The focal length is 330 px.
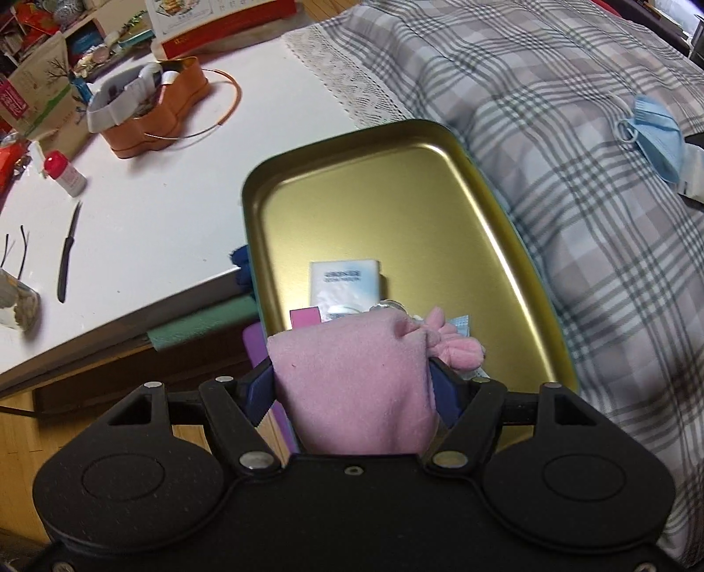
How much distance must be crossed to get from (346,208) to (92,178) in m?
0.40

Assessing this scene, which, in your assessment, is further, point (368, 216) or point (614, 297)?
point (368, 216)

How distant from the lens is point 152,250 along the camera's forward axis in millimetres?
296

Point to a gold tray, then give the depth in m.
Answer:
(440, 145), 0.286 m

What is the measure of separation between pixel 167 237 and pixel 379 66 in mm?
319

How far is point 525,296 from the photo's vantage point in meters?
0.23

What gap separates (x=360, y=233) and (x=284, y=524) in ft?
0.79

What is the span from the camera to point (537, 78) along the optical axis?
0.780ft

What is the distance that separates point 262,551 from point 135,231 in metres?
0.37

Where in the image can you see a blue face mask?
(655, 136)

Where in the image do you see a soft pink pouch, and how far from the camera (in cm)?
(352, 387), 11.6 cm

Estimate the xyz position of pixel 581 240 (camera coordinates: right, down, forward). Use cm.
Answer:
(16.6, -3.4, 19.8)

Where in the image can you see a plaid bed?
(572,110)

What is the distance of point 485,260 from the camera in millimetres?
254

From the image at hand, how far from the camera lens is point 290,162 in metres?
0.28

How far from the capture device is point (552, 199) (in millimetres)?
211

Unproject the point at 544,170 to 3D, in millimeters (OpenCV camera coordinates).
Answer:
(148, -91, 215)

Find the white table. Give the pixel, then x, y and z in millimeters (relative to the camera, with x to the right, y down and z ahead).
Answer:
[175, 198], at (-200, -99, 319)

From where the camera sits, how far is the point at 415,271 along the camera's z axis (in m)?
0.26

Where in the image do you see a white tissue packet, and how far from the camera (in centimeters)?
(346, 281), 22.6 centimeters

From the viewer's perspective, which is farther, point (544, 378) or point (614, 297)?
point (544, 378)

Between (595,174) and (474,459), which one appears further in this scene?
(595,174)

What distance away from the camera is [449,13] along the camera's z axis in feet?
0.99
